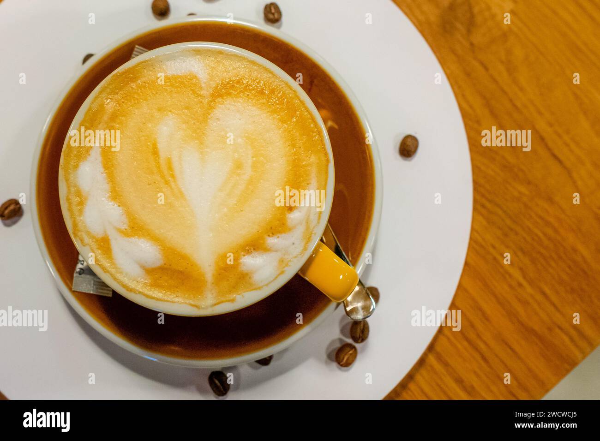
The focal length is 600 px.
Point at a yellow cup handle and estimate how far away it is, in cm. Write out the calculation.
Position in the image: (329, 273)
Edges: (310, 255), (350, 293)
Span in the image = √((350 - 310)² + (293 - 255)²) = 55 px
Physical span ≈ 2.2 cm
Depth = focal length · physical span / span in the image = 600 · 2.2 / 55 = 24.0 cm
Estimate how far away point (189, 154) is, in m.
0.236
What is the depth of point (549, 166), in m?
0.307
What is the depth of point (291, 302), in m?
0.269
